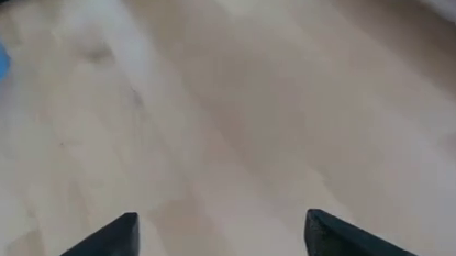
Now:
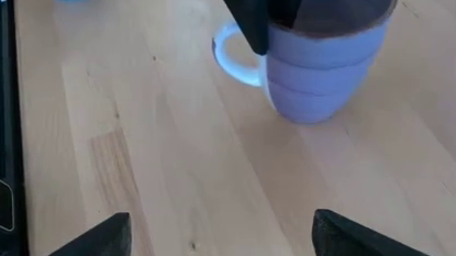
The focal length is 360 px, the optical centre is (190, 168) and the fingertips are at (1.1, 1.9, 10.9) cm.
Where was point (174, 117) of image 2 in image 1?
[87, 207]
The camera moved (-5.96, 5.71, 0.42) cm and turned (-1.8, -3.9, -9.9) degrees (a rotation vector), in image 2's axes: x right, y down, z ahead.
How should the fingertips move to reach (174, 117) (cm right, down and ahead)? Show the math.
In image 1: (87, 207)
Lens distortion: small
Without the rotation = (87, 207) rotated by (1.8, 3.9, 9.9) degrees = (109, 179)
Parallax in x = 109 − 174 = -65 px
Pixels from centre = 109 − 190 = -81 px
Depth = (focal length × move right − pixels from centre × move ahead) / parallax = (360 × (-5.96) − (-81) × 0.42) / (-65) = (-2145.6 − (-34.02)) / (-65) = -2111.58 / (-65) = 32.5 cm
Right of the camera = (x − centre x) × depth / focal length = (174 − 190) × 32.5 / 360 = -1.4 cm
Down from the camera = (y − centre y) × depth / focal length = (117 − 168) × 32.5 / 360 = -4.6 cm
From the fingertips = (right, down, depth) − fingertips = (-1.4, -4.6, 32.5) − (1.1, 1.9, 10.9) = (-2.5, -6.5, 21.6) cm
Would the fingertips close on that exact spot? no
